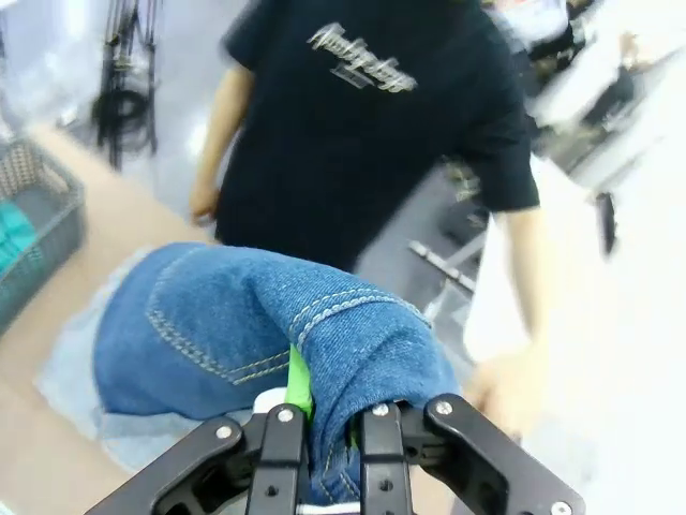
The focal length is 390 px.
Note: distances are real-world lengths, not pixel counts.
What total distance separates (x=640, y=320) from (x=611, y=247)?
0.526 meters

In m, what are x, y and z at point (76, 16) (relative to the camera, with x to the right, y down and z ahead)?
(-2.070, -1.954, 2.026)

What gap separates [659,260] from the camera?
1584 millimetres

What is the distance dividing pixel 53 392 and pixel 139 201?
39.1 centimetres

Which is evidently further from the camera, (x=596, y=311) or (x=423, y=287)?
(x=423, y=287)

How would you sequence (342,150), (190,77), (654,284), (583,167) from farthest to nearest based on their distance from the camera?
(583,167)
(190,77)
(654,284)
(342,150)

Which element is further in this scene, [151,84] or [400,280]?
[400,280]

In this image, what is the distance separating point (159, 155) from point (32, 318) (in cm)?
152.1

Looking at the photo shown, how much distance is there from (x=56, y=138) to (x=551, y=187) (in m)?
1.729

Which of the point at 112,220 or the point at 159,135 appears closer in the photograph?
the point at 112,220

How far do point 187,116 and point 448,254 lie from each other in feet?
5.767

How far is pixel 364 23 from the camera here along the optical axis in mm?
458

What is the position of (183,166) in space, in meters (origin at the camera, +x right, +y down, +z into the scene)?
(-0.805, -0.513, 1.813)

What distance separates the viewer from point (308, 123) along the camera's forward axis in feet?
1.916

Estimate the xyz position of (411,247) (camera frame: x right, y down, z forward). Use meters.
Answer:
(0.389, -0.121, 2.211)

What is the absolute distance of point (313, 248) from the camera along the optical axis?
0.771 meters

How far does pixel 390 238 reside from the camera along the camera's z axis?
86.10 inches

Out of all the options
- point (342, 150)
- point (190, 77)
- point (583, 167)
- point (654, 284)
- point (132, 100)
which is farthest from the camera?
point (583, 167)

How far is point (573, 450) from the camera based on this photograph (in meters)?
1.407

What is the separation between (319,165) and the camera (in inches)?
24.68

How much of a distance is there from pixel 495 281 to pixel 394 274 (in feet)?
3.539

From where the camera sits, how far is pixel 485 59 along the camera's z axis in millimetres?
471

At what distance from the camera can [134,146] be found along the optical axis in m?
1.741
